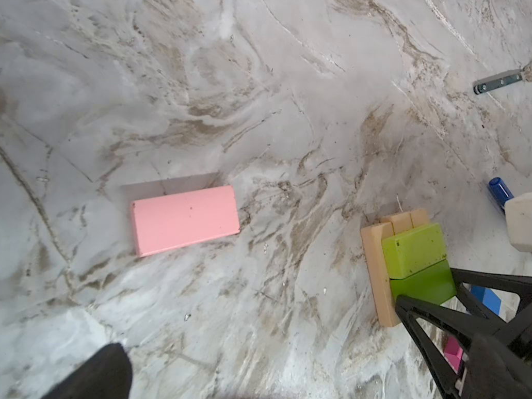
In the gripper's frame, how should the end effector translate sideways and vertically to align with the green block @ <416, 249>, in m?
0.096 metres right and 0.098 metres down

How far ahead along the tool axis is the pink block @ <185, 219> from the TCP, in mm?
111 millimetres

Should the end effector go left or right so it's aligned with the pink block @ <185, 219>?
Left

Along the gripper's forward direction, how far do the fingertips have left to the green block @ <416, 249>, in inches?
6.5 inches

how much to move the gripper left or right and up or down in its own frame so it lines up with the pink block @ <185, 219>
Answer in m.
0.067 metres left and 0.032 metres down

